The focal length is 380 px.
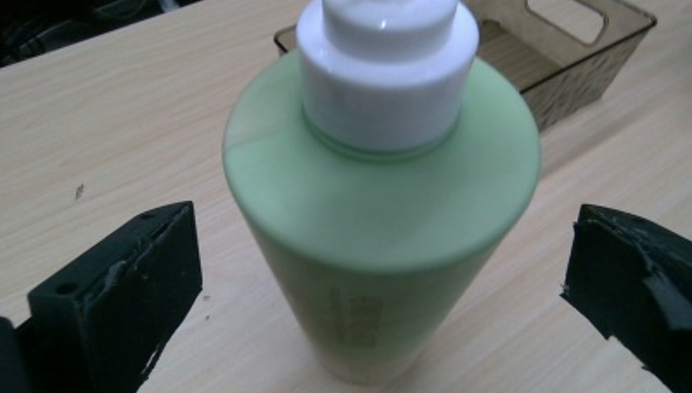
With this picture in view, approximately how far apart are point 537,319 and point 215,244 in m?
0.230

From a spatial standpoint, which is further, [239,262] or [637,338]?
[239,262]

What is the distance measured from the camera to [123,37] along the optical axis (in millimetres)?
427

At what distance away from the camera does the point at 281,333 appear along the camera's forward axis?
0.245m

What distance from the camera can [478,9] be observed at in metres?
0.398

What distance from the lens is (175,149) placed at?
13.14 inches

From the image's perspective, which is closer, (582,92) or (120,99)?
(582,92)

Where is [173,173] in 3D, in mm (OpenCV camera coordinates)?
(-146, -19, 319)

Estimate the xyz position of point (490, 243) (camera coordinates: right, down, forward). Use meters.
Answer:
(0.034, 0.011, 0.087)

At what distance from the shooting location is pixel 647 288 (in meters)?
0.068

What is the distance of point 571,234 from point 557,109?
0.105 metres

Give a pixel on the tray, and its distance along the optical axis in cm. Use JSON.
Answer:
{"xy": [570, 66], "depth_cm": 25.9}

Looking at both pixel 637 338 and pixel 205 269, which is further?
pixel 205 269

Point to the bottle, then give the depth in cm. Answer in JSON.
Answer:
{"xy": [381, 222], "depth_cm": 8.7}

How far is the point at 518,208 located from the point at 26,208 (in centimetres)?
37.1

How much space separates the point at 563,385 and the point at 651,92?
0.974 feet

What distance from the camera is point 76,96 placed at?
37.6 cm

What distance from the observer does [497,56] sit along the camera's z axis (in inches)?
15.06

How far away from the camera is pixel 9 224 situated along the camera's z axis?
298mm
